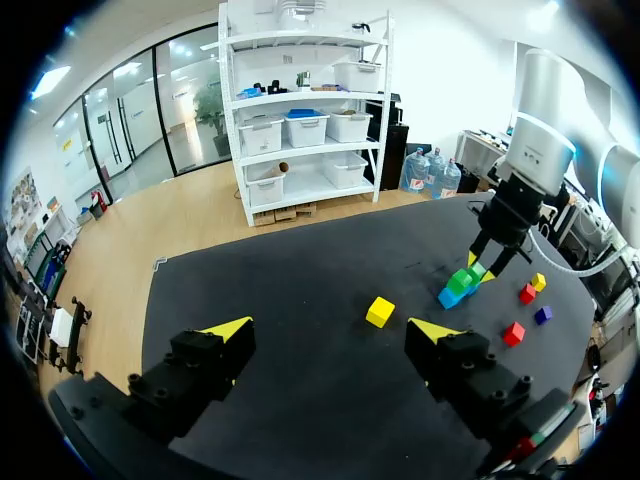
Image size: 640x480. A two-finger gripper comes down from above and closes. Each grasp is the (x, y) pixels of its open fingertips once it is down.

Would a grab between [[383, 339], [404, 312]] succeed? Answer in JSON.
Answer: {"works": false, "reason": "slips"}

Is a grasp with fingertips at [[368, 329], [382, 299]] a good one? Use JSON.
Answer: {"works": true}

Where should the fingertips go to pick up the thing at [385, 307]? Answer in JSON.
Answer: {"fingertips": [[364, 307], [393, 323]]}

